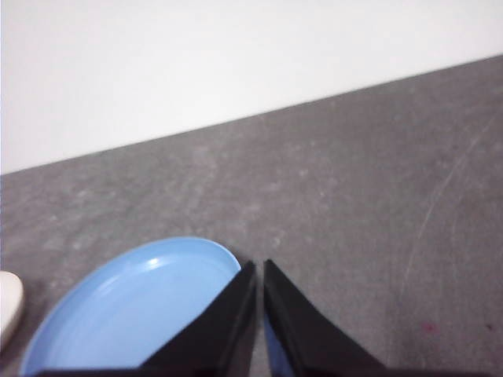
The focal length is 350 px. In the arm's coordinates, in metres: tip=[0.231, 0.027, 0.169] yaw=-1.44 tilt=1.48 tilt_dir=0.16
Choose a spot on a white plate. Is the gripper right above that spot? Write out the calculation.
White plate: at (9, 305)
Going straight down, the gripper lands: below the image
Error right in the image ≈ -0.332 m
Error up in the image ≈ 0.198 m
Image right, in the arm's axes = (cos(yaw), sin(yaw)) = (cos(-1.44), sin(-1.44)) = (0.130, -0.991)
Image up, in the arm's axes = (-sin(yaw), cos(yaw)) = (0.991, 0.130)
Move = error right · image right + error up · image up = -0.332 · (0.130, -0.991) + 0.198 · (0.991, 0.130) = (0.153, 0.355) m
New position = tip + move = (0.231, 0.027) + (0.153, 0.355) = (0.384, 0.382) m
Distance to move = √(0.153² + 0.355²) = 0.387 m
Lined up (within 0.02 m)? 0.387 ≥ 0.02, so no
